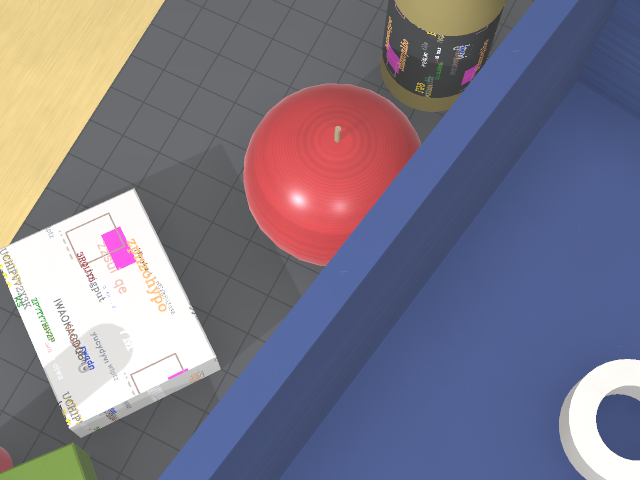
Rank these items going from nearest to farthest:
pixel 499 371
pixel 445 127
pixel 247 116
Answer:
pixel 445 127 → pixel 499 371 → pixel 247 116

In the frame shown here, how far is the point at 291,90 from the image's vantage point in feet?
1.728

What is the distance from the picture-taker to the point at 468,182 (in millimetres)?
395

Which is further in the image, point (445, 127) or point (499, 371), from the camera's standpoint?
point (499, 371)

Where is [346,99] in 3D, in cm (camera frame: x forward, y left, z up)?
(44.7, -1.1, 5.9)

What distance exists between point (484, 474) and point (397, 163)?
0.462 ft

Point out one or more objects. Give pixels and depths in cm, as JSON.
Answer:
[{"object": "box", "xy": [106, 313], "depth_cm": 46.0}]

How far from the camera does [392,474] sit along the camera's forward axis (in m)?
0.462

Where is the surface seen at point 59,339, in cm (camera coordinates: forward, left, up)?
(45.6, 11.2, -4.3)

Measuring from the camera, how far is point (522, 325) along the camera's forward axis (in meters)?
0.485

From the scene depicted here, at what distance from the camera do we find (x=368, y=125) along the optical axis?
0.441m

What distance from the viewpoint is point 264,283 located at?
493 millimetres

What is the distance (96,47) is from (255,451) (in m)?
1.005

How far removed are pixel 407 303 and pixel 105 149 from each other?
0.165 metres

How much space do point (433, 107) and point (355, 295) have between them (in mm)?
217

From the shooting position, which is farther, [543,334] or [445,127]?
[543,334]

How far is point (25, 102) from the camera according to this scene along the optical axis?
4.086 ft

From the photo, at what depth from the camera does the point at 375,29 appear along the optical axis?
0.539 meters
